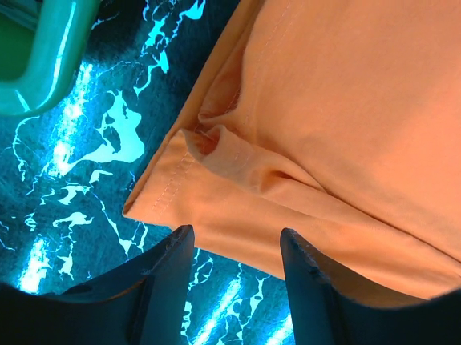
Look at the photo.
1. With the camera held level facing north, which way from centre lies the orange cloth at (337, 122), east or west?
A) east
B) west
A
2. If the camera panned right, would the orange cloth at (337, 122)'s distance from the centre of the view grow?
A) yes
B) no
B
